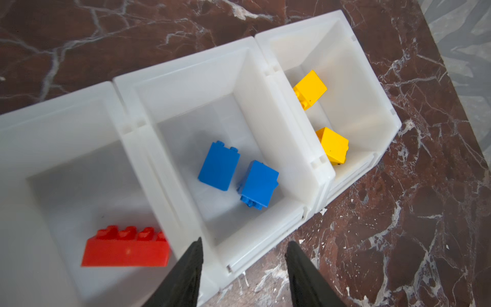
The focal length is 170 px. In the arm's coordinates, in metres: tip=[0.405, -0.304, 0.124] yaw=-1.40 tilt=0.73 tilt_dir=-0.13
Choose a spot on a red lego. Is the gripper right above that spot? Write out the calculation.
Red lego: pixel (125, 247)
Where the gripper would land: (218, 222)
Offset right in the image ≈ -0.081 m
Offset up in the image ≈ -0.011 m
Image right, in the arm's axes = (cos(yaw), sin(yaw)) = (cos(-1.40), sin(-1.40)) = (0.170, -0.985)
Image up, in the arm's axes = (-sin(yaw), cos(yaw)) = (0.985, 0.170)
Move = offset right * image right + offset up * image up = -0.081 * (0.170, -0.985) + (-0.011) * (0.985, 0.170) = (-0.025, 0.078) m
Goal = tip + move = (0.405, -0.304) + (-0.025, 0.078) = (0.380, -0.226) m
Distance to move = sqrt((-0.025)^2 + 0.078^2) = 0.082 m
Lined up (within 0.02 m)? 0.082 >= 0.02, so no
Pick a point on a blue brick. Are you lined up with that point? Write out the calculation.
Blue brick: pixel (217, 172)
Where the gripper would land: (218, 222)
Offset right in the image ≈ -0.006 m
Offset up in the image ≈ 0.050 m
Image right, in the arm's axes = (cos(yaw), sin(yaw)) = (cos(-1.40), sin(-1.40)) = (0.170, -0.985)
Image up, in the arm's axes = (-sin(yaw), cos(yaw)) = (0.985, 0.170)
Move = offset right * image right + offset up * image up = -0.006 * (0.170, -0.985) + 0.050 * (0.985, 0.170) = (0.048, 0.014) m
Goal = tip + move = (0.405, -0.304) + (0.048, 0.014) = (0.453, -0.290) m
Distance to move = sqrt(0.048^2 + 0.014^2) = 0.050 m
Lined up (within 0.02 m)? 0.050 >= 0.02, so no
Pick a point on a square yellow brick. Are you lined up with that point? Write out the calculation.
Square yellow brick: pixel (309, 90)
Where the gripper would land: (218, 222)
Offset right in the image ≈ 0.109 m
Offset up in the image ≈ 0.151 m
Image right, in the arm's axes = (cos(yaw), sin(yaw)) = (cos(-1.40), sin(-1.40)) = (0.170, -0.985)
Image up, in the arm's axes = (-sin(yaw), cos(yaw)) = (0.985, 0.170)
Move = offset right * image right + offset up * image up = 0.109 * (0.170, -0.985) + 0.151 * (0.985, 0.170) = (0.167, -0.082) m
Goal = tip + move = (0.405, -0.304) + (0.167, -0.082) = (0.572, -0.386) m
Distance to move = sqrt(0.167^2 + (-0.082)^2) = 0.186 m
Lined up (within 0.02 m)? 0.186 >= 0.02, so no
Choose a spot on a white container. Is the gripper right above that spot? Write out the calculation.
White container: pixel (220, 94)
Where the gripper would land: (218, 222)
Offset right in the image ≈ -0.002 m
Offset up in the image ≈ 0.141 m
Image right, in the arm's axes = (cos(yaw), sin(yaw)) = (cos(-1.40), sin(-1.40)) = (0.170, -0.985)
Image up, in the arm's axes = (-sin(yaw), cos(yaw)) = (0.985, 0.170)
Move = offset right * image right + offset up * image up = -0.002 * (0.170, -0.985) + 0.141 * (0.985, 0.170) = (0.139, 0.026) m
Goal = tip + move = (0.405, -0.304) + (0.139, 0.026) = (0.544, -0.278) m
Distance to move = sqrt(0.139^2 + 0.026^2) = 0.141 m
Lined up (within 0.02 m)? 0.141 >= 0.02, so no
